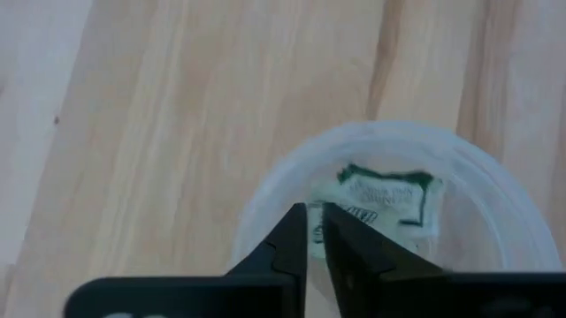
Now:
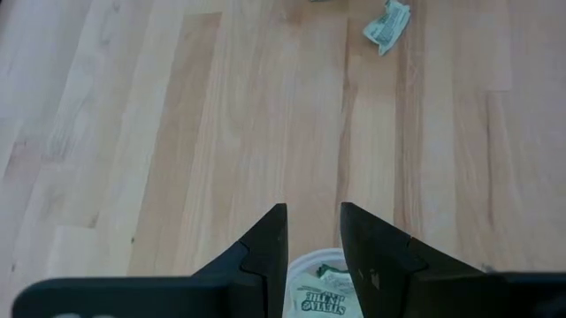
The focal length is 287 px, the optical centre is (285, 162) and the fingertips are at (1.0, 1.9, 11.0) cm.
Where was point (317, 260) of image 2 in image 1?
[340, 153]
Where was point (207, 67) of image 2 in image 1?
out of view
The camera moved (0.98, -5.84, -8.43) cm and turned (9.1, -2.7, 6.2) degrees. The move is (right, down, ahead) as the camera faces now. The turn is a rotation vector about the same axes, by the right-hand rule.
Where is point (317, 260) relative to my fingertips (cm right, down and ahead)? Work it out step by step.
In image 1: (340, 153)
Lens distortion: small
Corrected for the turn = (340, 153) rotated by (-9.1, 2.7, -6.2) degrees = (356, 192)
Disparity in y = 192 − 260 = -68 px
Pixels from centre = 192 − 162 = 30 px
Depth = (focal length × move down − pixels from centre × move ahead) / disparity = (287 × (-5.84) − 30 × (-8.43)) / (-68) = (-1676.08 − (-252.9)) / (-68) = -1423.18 / (-68) = 20.9 cm
Right of the camera = (x − centre x) × depth / focal length = (317 − 285) × 20.9 / 287 = 2.3 cm
Down from the camera = (y − centre y) × depth / focal length = (260 − 162) × 20.9 / 287 = 7.1 cm
From the fingertips = (right, down, depth) − fingertips = (2.3, 7.1, 20.9) − (1.0, 1.9, 11.0) = (1.3, 5.2, 9.9) cm
Between the fingers? no
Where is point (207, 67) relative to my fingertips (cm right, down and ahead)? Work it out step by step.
In image 1: out of view, so can't triangulate
Estimated depth ≈ 30.7 cm
Right of the camera = (x − centre x) × depth / focal length = (207 − 285) × 30.7 / 287 = -8.3 cm
Down from the camera = (y − centre y) × depth / focal length = (67 − 162) × 30.7 / 287 = -10.2 cm
From the fingertips = (right, down, depth) − fingertips = (-8.3, -10.2, 30.7) − (1.0, 1.9, 11.0) = (-9.3, -12.1, 19.7) cm
Between the fingers? no
